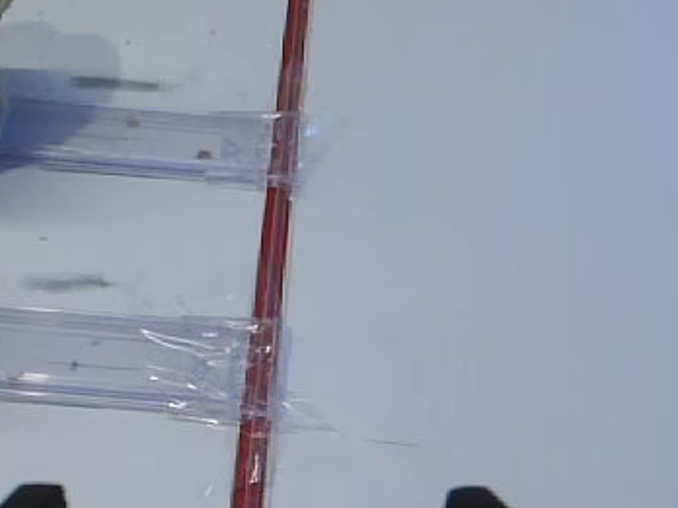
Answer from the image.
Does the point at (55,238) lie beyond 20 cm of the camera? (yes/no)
yes

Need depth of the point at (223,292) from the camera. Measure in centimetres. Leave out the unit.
35.1

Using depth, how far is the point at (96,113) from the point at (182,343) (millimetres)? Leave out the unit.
125

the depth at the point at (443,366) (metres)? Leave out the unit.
0.339

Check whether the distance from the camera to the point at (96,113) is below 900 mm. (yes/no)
yes

